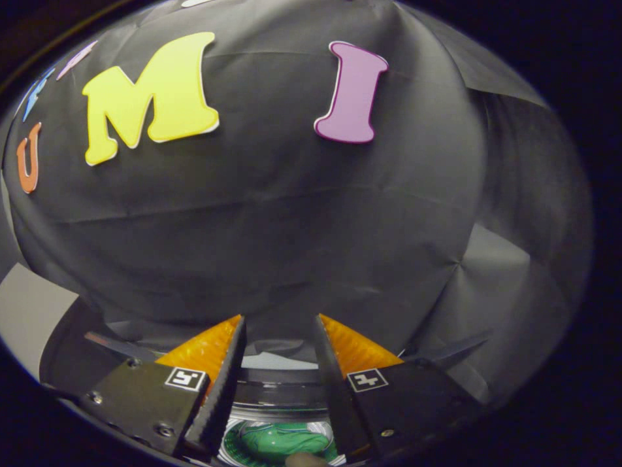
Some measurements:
Q: Can you see whether the black cloth wall located at (x=253, y=214) or the point at (x=263, y=267) is farther from the camera?
A: I think the point at (x=263, y=267).
Q: What's the spatial distance between the point at (x=143, y=157) and the point at (x=268, y=286)?
A: Roughly 538 mm in a straight line.
Q: The black cloth wall located at (x=253, y=214) from the point at (x=261, y=87), distance?
A: ~331 mm
Q: I'm trying to figure out if the point at (x=268, y=286) or the point at (x=428, y=193) is closer to the camera. Which?
A: The point at (x=428, y=193) is closer.
Q: Figure out whether the point at (x=311, y=80) or the point at (x=182, y=97) is nearer the camera.
A: It looks like the point at (x=182, y=97) is nearer.
Q: Does the point at (x=143, y=157) sit beyond the 200 mm mark from the camera?
A: yes
Q: Compute the depth of the point at (x=261, y=87) in camera coordinates.
A: Looks like 309 mm.
